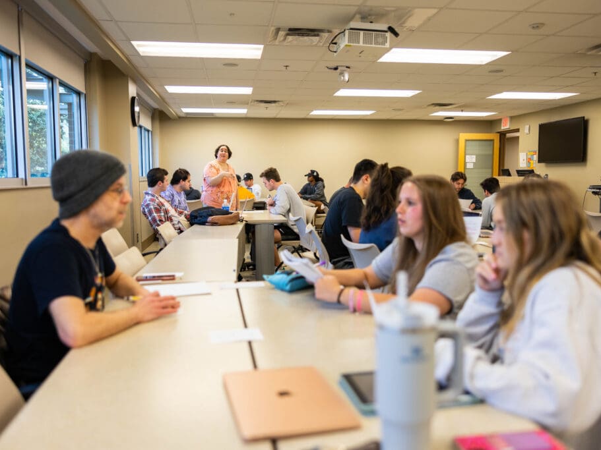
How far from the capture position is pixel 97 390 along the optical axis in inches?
46.0

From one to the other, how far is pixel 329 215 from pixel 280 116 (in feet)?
27.2

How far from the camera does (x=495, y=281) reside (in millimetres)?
1334

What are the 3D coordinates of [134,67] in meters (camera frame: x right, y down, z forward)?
(-2.24, -2.13, 6.47)

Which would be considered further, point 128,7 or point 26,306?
point 128,7

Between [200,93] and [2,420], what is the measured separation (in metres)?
7.80

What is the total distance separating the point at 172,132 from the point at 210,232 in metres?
8.06

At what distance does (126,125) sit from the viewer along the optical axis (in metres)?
6.86

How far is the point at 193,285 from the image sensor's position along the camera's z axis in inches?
88.1

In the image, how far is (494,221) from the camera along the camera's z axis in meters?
1.32

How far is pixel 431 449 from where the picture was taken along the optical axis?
35.2 inches

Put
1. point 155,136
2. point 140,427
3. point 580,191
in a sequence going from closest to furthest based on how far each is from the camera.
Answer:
point 140,427 → point 580,191 → point 155,136

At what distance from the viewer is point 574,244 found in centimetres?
117

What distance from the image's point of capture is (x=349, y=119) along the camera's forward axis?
1229cm

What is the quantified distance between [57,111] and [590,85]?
25.6ft

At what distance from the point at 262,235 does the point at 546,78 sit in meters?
4.90

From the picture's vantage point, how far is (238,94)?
8.52m

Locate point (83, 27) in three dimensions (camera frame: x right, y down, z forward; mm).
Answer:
(-2119, -1932, 4670)

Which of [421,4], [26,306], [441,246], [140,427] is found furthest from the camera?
[421,4]

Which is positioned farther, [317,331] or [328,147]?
[328,147]

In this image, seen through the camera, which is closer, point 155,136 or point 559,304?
point 559,304

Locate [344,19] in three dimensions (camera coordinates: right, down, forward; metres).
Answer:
(0.41, -1.92, 4.48)

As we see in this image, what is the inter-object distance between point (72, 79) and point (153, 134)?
556 cm
